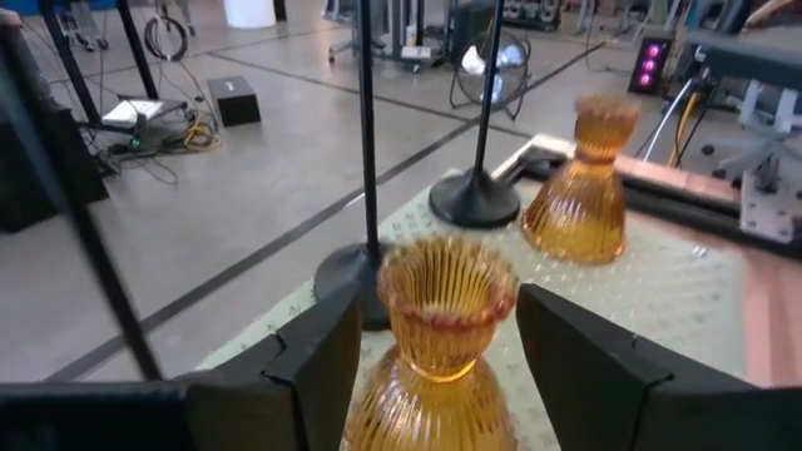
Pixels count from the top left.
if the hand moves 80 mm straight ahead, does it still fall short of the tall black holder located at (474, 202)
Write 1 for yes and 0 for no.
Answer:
1
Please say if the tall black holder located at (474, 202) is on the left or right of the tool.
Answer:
Right
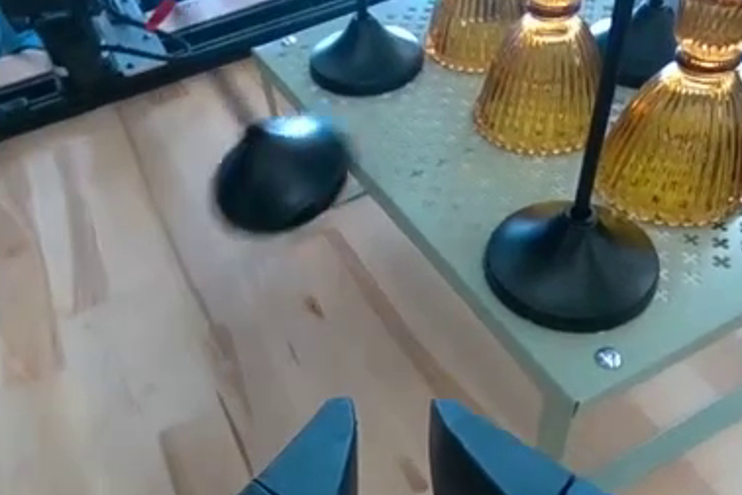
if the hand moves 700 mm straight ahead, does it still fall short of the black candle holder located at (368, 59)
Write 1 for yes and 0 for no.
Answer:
0
